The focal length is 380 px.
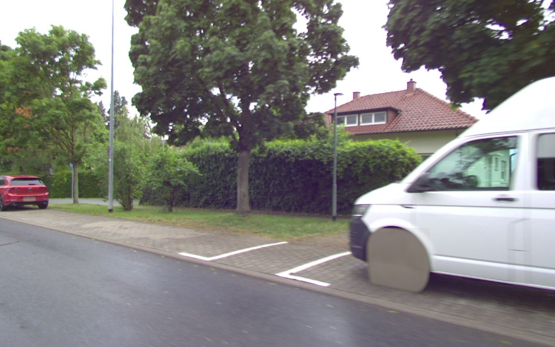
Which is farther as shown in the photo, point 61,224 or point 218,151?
point 218,151

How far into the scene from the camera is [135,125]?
34.2 metres

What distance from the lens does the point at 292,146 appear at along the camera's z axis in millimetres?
15481

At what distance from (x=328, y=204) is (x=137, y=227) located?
7.41 m

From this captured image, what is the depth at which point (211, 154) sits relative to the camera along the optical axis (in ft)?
58.2

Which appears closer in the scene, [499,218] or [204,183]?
[499,218]

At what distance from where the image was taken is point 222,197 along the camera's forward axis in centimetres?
1804

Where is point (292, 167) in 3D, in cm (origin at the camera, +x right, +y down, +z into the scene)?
(60, -24, 1540)

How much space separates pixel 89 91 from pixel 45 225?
1258cm

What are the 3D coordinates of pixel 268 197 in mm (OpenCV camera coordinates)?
(-406, 1003, 16563)

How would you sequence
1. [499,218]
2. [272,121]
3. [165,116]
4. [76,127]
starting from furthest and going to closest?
[76,127] > [165,116] > [272,121] > [499,218]

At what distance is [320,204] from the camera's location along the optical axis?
15233 mm

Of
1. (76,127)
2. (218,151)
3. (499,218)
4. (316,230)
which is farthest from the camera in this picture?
(76,127)

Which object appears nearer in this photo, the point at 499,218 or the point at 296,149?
the point at 499,218

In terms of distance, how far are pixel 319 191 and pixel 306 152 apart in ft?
5.45

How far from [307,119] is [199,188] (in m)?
9.19

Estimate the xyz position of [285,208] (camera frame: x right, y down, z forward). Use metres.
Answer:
(0.32, 1.42, 16.01)

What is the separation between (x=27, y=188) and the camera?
15.0 metres

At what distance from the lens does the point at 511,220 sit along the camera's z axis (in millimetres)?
4064

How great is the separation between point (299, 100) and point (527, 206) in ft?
22.5

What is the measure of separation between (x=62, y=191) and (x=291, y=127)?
96.2 feet

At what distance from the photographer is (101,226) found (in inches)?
408

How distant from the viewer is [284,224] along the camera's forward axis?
11.0 meters
